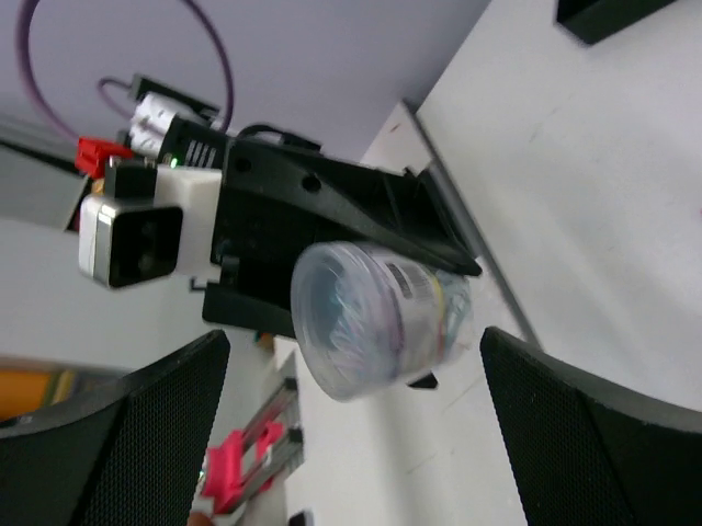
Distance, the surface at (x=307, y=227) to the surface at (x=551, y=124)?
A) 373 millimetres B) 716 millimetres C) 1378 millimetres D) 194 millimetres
A
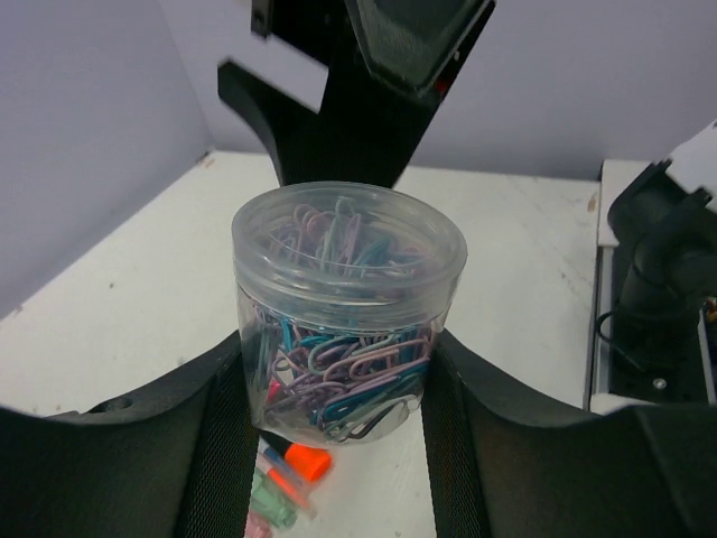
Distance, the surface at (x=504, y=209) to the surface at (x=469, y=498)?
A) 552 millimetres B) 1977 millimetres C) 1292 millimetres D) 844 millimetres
A
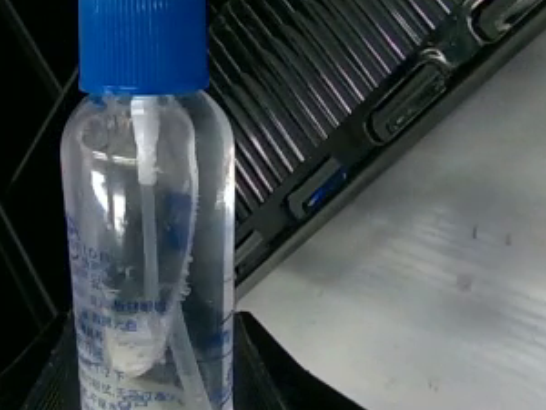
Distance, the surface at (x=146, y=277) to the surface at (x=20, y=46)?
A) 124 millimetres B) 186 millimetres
B
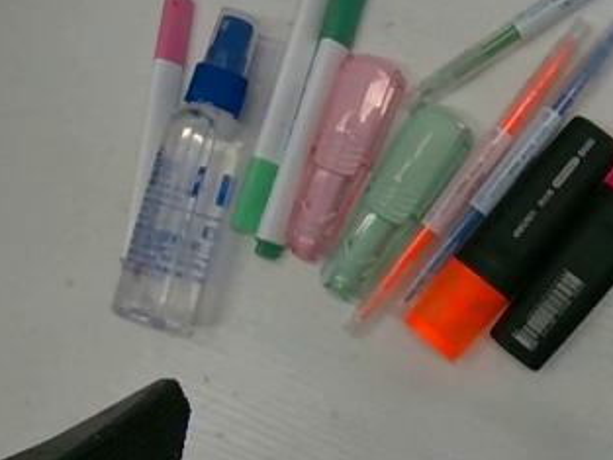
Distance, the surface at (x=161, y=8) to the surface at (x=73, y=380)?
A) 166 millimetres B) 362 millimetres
A
